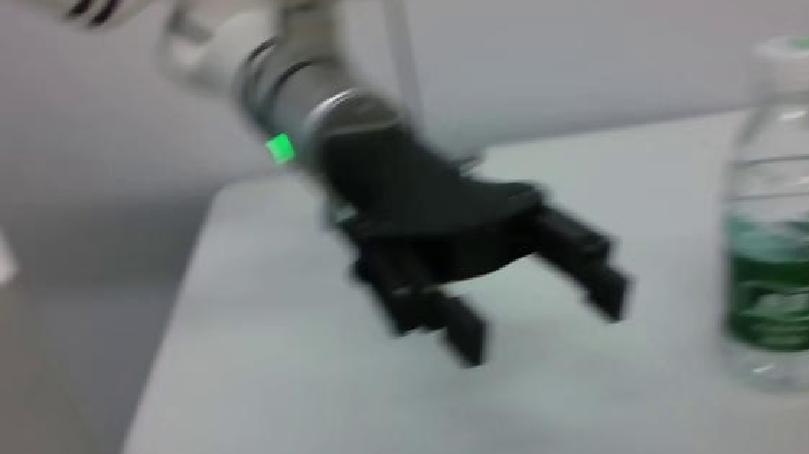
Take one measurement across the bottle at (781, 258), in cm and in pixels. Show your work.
Real size ≈ 17.4 cm
Edges: (770, 387), (800, 40)
Size in pixels = √((800 - 770)² + (387 - 40)²) = 348 px
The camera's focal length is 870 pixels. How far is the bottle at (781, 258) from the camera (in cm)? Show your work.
Distance = focal length · real size / size in pixels = 870 · 17.4 / 348 = 43.5 cm
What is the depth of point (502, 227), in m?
0.376
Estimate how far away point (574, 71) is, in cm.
80.7
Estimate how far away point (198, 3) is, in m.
0.441
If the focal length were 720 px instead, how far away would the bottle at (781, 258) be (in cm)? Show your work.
Distance = focal length · real size / size in pixels = 720 · 17.4 / 348 = 36.0 cm
